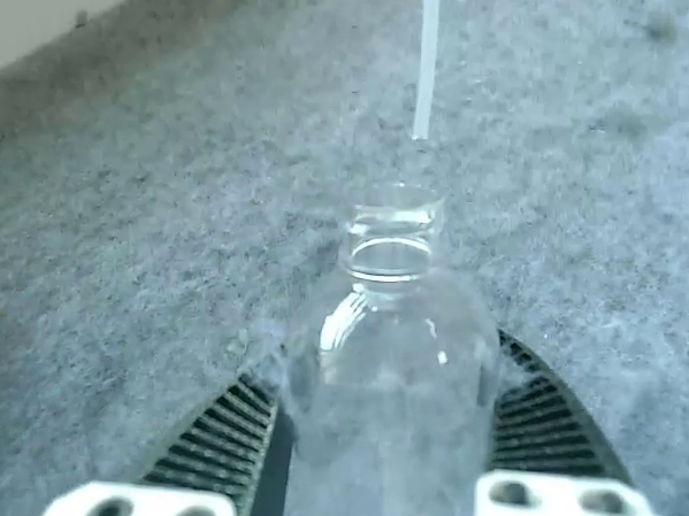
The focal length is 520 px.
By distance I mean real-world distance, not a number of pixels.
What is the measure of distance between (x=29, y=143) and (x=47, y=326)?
154 mm

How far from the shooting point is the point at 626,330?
0.636 feet

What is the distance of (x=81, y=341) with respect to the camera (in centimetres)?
23.3

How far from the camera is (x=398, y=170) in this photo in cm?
26.3

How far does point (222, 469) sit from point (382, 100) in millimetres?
249

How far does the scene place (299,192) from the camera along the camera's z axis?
26.6cm

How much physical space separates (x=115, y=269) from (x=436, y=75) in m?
0.206

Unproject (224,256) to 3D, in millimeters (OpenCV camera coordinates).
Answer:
(-57, -1, 249)

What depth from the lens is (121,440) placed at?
202mm

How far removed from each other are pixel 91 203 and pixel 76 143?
0.200 feet

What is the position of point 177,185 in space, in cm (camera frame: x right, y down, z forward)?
(-9.1, -4.0, 28.5)

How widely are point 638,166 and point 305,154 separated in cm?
16.3

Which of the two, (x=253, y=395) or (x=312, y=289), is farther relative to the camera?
(x=312, y=289)

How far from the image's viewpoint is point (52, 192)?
0.300 meters

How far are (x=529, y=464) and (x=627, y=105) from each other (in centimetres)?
23.9

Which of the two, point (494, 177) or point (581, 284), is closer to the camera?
point (581, 284)

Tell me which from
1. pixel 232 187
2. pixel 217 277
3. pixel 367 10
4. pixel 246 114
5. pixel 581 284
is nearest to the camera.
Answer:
pixel 581 284

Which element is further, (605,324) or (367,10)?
(367,10)

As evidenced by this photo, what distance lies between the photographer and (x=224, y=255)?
249 mm

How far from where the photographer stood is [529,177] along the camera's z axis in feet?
0.808

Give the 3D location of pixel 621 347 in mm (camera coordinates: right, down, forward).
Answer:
(101, 33, 190)

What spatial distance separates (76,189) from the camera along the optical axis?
299mm

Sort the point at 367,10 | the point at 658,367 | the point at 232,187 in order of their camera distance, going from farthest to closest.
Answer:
1. the point at 367,10
2. the point at 232,187
3. the point at 658,367
